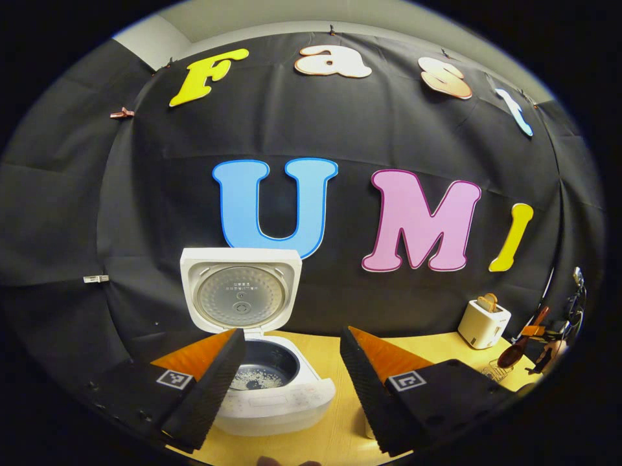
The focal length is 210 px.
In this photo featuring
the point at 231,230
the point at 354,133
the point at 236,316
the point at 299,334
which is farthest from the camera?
the point at 299,334

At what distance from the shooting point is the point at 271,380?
37.9cm

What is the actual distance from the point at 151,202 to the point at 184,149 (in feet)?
0.782

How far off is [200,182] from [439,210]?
67.8 cm

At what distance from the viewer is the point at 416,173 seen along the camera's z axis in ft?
1.562

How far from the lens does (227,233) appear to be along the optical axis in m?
0.548

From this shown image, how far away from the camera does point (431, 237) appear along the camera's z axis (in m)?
0.507

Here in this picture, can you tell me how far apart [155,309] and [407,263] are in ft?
2.986

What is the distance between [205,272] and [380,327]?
0.592 m

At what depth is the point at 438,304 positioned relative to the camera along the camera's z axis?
1.876ft

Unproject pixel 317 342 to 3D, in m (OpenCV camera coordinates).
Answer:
(0.031, 0.437, 0.633)

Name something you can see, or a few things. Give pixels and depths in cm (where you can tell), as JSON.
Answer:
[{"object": "white rice cooker", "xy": [276, 404]}, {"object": "dark pot", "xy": [263, 372], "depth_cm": 40.8}, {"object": "spoon", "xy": [512, 353]}]

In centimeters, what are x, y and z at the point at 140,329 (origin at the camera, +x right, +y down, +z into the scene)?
(-65.5, 43.1, 51.7)

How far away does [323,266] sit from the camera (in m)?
0.557

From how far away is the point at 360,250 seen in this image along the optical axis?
537 millimetres

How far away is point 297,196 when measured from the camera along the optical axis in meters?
0.515

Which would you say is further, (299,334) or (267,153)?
(299,334)

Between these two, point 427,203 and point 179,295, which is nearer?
point 427,203
